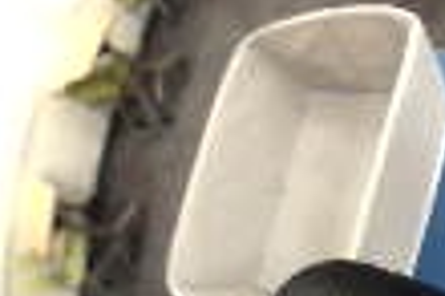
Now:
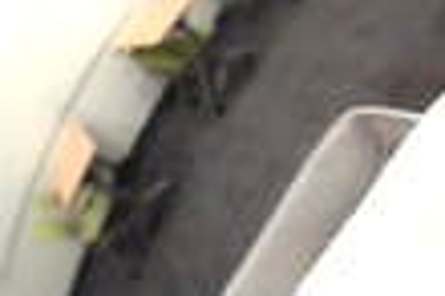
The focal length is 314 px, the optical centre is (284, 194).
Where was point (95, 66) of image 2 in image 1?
[36, 117]
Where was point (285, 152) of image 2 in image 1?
hidden
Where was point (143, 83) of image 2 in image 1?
[87, 118]
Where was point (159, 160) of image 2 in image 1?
[123, 187]
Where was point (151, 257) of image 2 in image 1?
[142, 282]
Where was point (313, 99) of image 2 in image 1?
hidden
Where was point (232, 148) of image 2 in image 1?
[188, 152]
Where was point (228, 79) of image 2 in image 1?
[166, 88]
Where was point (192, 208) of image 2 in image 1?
[166, 222]
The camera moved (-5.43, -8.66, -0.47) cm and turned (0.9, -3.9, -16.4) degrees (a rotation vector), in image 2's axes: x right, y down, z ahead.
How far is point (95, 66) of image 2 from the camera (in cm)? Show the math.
Match in image 1: (36, 117)
Lens distortion: too large to triangulate
Depth ≈ 241.9 cm
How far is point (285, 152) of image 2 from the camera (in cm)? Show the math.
Match in image 1: hidden, so can't triangulate
Depth ≈ 175.7 cm
